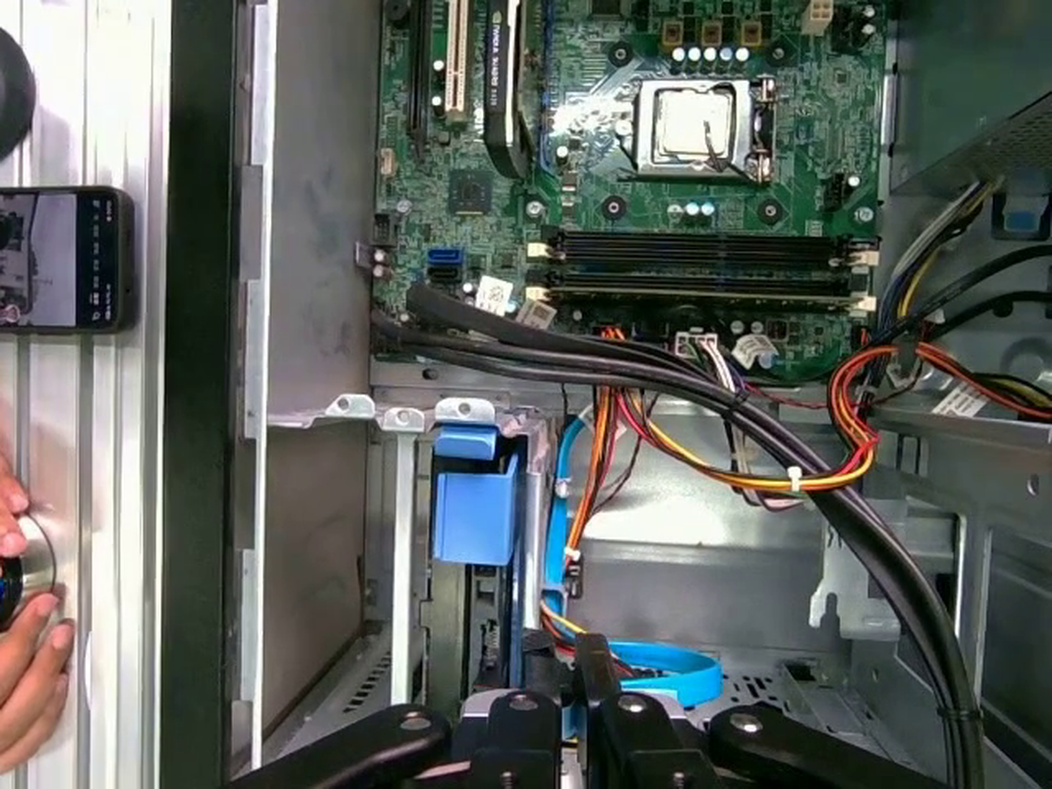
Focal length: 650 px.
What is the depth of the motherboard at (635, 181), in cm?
31.6
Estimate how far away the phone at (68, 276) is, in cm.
35.7
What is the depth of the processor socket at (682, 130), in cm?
30.6
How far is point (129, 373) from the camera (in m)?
0.37
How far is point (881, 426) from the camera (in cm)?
29.2
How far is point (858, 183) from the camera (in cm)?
30.2
